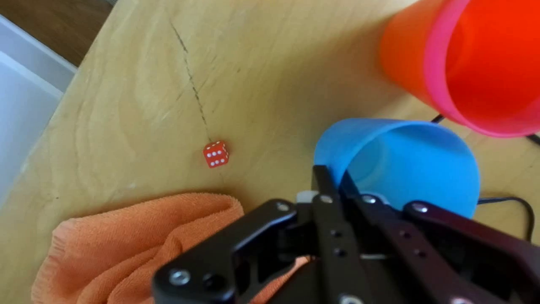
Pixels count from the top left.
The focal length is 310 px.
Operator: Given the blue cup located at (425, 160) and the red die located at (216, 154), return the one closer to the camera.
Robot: The blue cup
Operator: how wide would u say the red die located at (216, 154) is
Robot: About 1.8 cm
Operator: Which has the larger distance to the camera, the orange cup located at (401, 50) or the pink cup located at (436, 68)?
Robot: The orange cup
